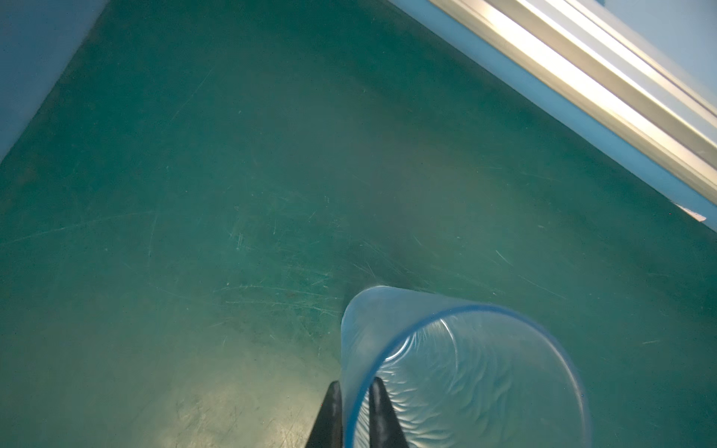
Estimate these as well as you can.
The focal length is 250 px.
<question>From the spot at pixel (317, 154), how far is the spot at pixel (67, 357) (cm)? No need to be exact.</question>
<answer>24 cm</answer>
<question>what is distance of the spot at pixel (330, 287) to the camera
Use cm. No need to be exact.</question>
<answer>21 cm</answer>
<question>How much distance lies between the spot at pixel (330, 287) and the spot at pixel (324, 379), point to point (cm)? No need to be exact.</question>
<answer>7 cm</answer>
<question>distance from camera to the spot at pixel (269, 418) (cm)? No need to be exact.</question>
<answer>20 cm</answer>
